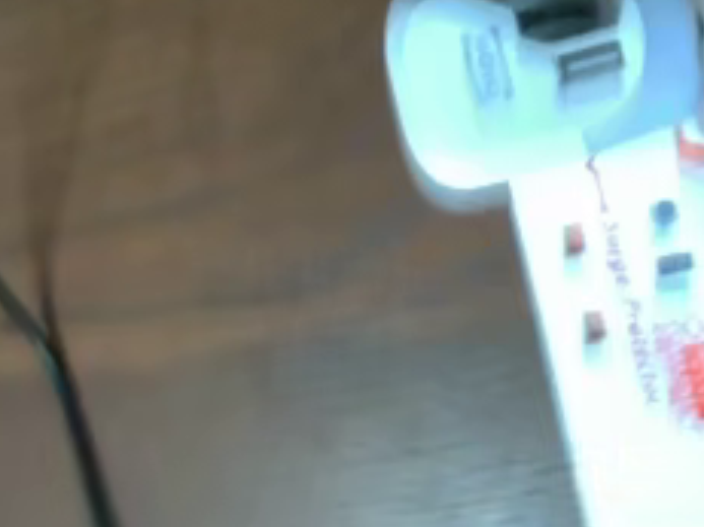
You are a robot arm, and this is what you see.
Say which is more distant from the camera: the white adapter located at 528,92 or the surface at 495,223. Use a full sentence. Depth comparison of the white adapter located at 528,92 and the surface at 495,223: the farther is the surface at 495,223.
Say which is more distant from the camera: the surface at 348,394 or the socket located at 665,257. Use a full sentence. Depth comparison of the surface at 348,394 and the socket located at 665,257: the farther is the surface at 348,394.
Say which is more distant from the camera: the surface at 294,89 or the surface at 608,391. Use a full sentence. Depth comparison of the surface at 294,89 and the surface at 608,391: the farther is the surface at 294,89.
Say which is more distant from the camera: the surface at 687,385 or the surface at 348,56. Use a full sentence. Depth comparison of the surface at 687,385 and the surface at 348,56: the farther is the surface at 348,56.
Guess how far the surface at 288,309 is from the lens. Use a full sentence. Along the camera's viewing axis, the surface at 288,309 is 29.8 cm out.
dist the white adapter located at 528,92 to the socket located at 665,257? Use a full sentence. In the real scene, the white adapter located at 528,92 and the socket located at 665,257 are separated by 5.6 cm, point to point.
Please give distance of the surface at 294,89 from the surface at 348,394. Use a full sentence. Between the surface at 294,89 and the surface at 348,394, the distance is 9.1 cm.
